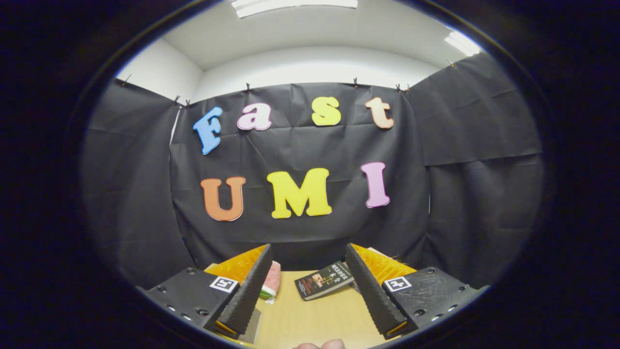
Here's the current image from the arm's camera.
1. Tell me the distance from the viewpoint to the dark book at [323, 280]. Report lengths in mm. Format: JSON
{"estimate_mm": 544}
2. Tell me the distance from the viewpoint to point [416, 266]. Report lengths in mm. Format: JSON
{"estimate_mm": 852}
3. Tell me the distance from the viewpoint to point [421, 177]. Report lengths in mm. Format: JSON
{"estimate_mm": 923}
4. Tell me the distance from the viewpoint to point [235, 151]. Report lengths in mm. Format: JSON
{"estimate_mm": 866}
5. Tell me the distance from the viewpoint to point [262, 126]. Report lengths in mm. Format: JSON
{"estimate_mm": 883}
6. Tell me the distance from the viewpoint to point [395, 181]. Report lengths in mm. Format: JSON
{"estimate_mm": 928}
